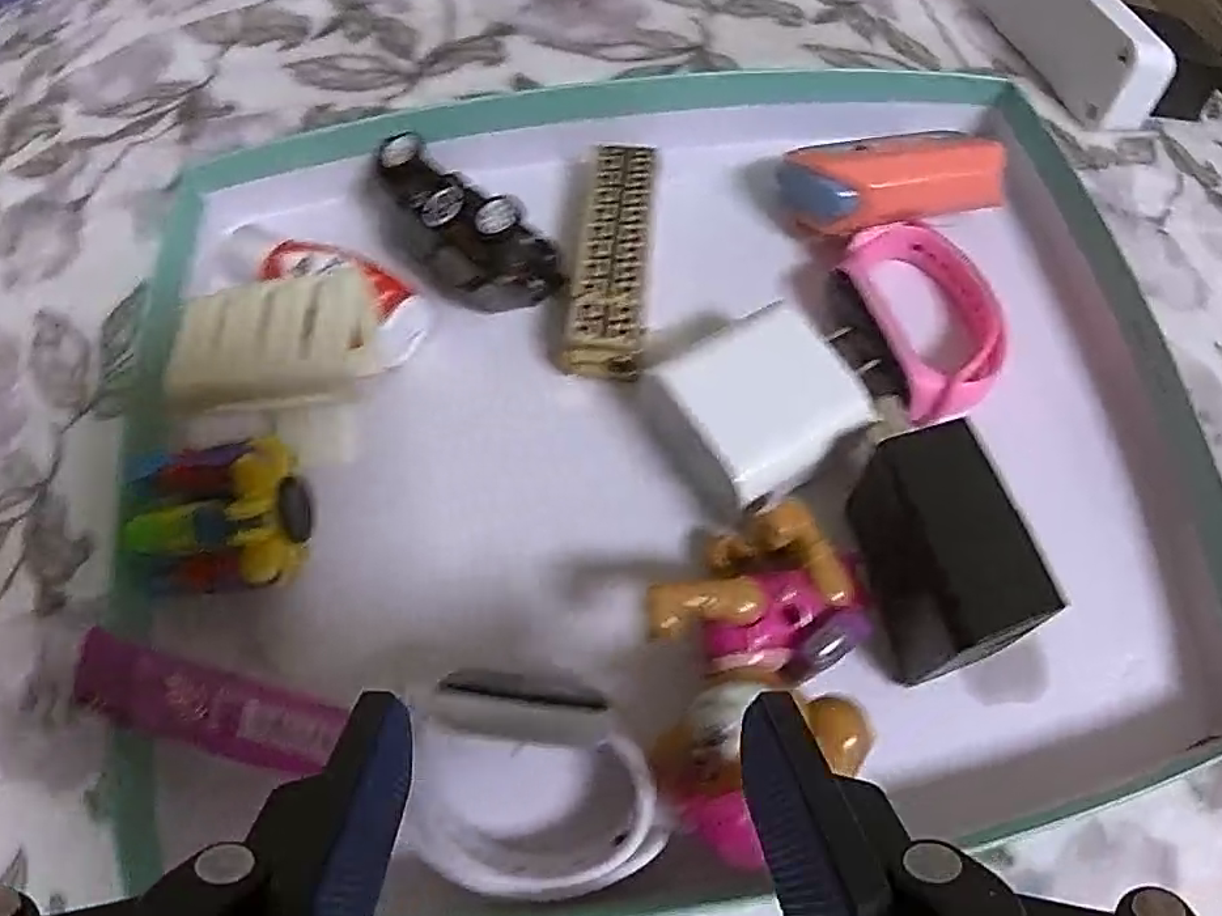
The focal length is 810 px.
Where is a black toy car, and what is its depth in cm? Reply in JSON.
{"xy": [463, 228], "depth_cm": 20.6}
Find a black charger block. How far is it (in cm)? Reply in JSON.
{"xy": [945, 554], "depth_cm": 15.3}
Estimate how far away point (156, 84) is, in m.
0.291
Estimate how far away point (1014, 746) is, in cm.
17.3
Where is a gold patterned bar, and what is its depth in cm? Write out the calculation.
Pixel: (611, 259)
Endpoints: (567, 257), (651, 264)
Span in pixels = sqrt((651 - 567)^2 + (264 - 257)^2) = 84 px
Physical span: about 2.3 cm
Depth = focal length * physical span / span in pixels = 810 * 2.3 / 84 = 22.2 cm
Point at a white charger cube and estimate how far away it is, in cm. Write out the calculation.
Pixel: (764, 405)
Endpoints: (711, 334), (817, 465)
Span in pixels = sqrt((817 - 711)^2 + (465 - 334)^2) = 169 px
Physical span: about 4.0 cm
Depth = focal length * physical span / span in pixels = 810 * 4.0 / 169 = 19.2 cm
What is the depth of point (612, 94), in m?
0.230
